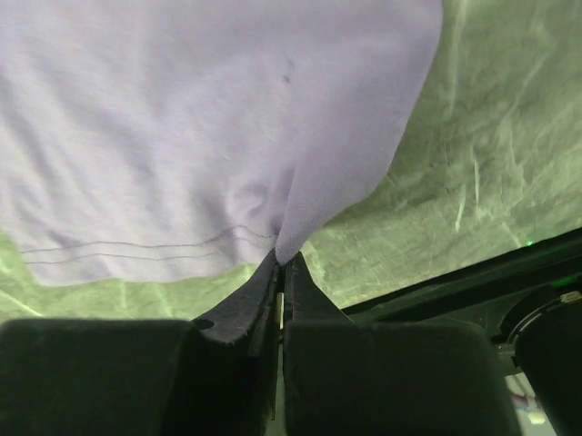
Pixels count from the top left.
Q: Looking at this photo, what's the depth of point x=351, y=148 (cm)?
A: about 13.6cm
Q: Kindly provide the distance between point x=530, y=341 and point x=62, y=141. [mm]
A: about 219mm
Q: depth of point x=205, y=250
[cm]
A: about 16.9cm
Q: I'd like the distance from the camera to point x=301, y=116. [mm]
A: about 132mm
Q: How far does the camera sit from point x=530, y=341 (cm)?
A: about 16.1cm
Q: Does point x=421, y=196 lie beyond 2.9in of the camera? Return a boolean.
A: true
